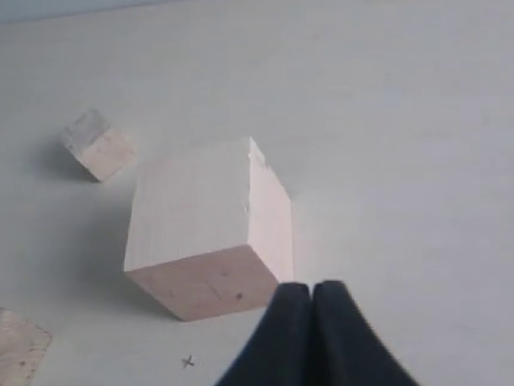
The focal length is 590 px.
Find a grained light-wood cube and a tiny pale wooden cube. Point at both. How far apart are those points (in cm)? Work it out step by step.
Grained light-wood cube: at (211, 231), depth: about 34.1 cm
Tiny pale wooden cube: at (92, 140), depth: about 49.4 cm
Difference across the image: about 13.4 cm
Depth difference = 49.4 - 34.1 = 15.3 cm
Straight-line distance = sqrt(difference across the image^2 + depth difference^2) = sqrt(13.4^2 + 15.3^2) = 20.3 cm
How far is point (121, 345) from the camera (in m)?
0.410
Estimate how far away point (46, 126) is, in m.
0.590
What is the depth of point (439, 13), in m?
0.514
